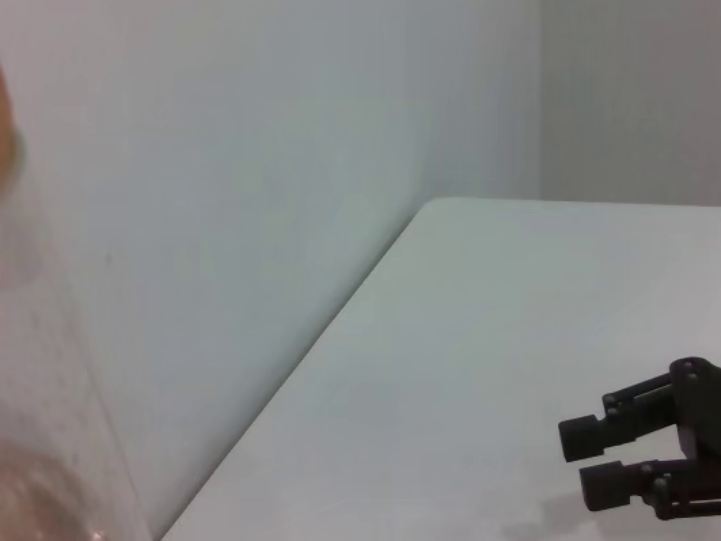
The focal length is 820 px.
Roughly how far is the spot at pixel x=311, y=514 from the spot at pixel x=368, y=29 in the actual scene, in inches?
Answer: 14.0
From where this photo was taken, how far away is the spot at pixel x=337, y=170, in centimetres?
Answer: 61.6
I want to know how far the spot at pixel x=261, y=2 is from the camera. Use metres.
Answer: 0.492
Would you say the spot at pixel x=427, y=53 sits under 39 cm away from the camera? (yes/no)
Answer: no
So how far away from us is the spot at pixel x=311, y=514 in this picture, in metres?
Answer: 0.466
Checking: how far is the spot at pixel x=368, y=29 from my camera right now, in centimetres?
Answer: 62.3
